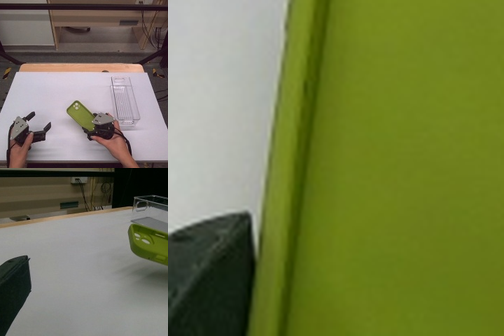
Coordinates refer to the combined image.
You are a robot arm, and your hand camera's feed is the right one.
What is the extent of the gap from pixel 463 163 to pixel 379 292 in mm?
21

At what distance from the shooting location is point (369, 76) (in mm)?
100

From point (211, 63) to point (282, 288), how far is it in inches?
4.28

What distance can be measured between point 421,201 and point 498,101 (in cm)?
1.8

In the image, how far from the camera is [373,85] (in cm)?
9.9

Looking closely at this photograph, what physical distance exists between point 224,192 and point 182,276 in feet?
0.276

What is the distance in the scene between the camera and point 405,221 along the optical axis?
0.090m

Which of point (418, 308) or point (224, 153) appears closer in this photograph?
point (418, 308)

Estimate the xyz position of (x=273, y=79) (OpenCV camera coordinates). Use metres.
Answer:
(-0.015, -0.022, 0.180)

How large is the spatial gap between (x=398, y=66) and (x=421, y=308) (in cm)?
3.5

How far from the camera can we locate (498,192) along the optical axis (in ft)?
0.294

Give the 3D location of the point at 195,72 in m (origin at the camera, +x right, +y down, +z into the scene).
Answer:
(-0.033, -0.023, 0.182)

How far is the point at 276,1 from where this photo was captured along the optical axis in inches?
7.81

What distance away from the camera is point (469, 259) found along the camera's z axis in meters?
0.086

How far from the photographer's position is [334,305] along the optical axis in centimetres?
8.7

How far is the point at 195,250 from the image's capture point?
0.080 m

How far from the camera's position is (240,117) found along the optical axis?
172 millimetres

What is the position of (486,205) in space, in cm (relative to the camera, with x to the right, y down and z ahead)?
(2.0, 0.5, 8.9)
